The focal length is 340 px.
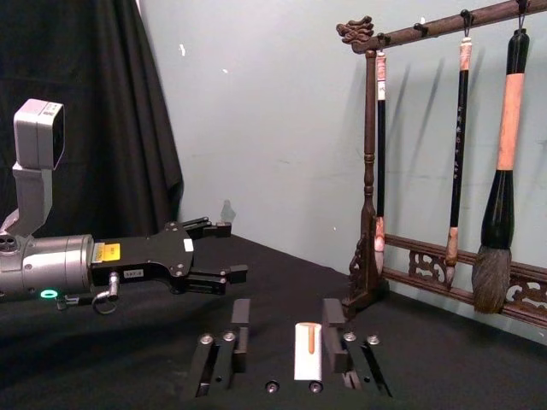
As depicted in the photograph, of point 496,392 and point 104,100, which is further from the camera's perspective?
point 104,100

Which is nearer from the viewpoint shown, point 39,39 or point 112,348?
point 112,348

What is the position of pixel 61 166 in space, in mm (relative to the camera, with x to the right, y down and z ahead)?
(-539, -99, 858)

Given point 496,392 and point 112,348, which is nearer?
point 496,392

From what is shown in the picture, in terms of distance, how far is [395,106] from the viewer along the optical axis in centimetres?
44.3

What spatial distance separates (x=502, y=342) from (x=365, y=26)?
0.385m

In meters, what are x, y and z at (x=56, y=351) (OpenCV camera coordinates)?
(-0.254, 0.173, 0.395)

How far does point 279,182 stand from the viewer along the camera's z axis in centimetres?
65.5

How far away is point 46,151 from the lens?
9.63 inches

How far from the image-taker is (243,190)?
75.7cm

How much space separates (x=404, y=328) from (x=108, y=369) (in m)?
0.341

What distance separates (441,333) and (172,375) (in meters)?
0.305

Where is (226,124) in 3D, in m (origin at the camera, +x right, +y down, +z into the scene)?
(-0.101, -0.183, 0.759)

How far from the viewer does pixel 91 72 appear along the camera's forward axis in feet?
2.857

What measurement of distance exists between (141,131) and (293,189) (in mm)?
531

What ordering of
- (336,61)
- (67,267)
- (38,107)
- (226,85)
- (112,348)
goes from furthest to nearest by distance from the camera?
(226,85)
(336,61)
(112,348)
(67,267)
(38,107)

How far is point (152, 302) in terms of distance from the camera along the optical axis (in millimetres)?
499

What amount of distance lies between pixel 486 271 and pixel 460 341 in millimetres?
111

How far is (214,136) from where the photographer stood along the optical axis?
31.78 inches

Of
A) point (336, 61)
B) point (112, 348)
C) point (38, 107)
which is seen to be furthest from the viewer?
point (336, 61)

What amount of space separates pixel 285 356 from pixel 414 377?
0.133 m

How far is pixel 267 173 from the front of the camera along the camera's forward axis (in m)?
0.681

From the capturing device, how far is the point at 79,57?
0.844m
